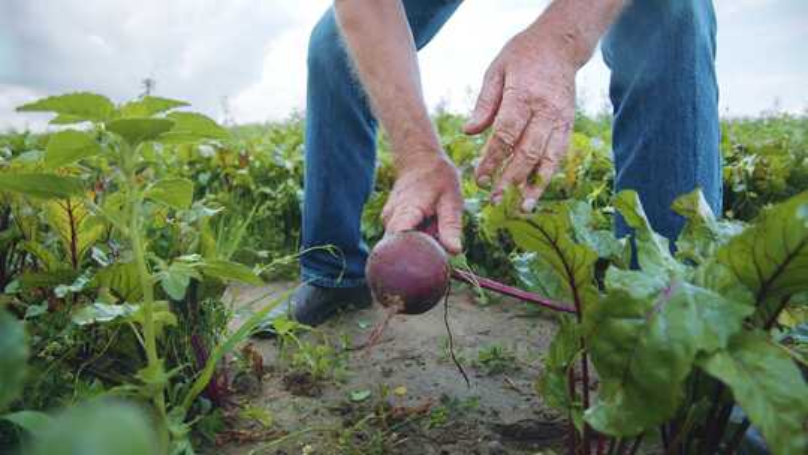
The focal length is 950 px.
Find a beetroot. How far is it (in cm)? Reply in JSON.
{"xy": [409, 273], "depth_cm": 97.1}
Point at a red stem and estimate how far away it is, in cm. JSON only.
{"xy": [510, 291], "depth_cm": 94.5}
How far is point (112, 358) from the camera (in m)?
1.02
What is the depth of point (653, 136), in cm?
125.1
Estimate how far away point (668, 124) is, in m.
1.24
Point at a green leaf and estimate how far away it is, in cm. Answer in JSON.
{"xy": [651, 346], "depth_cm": 72.1}
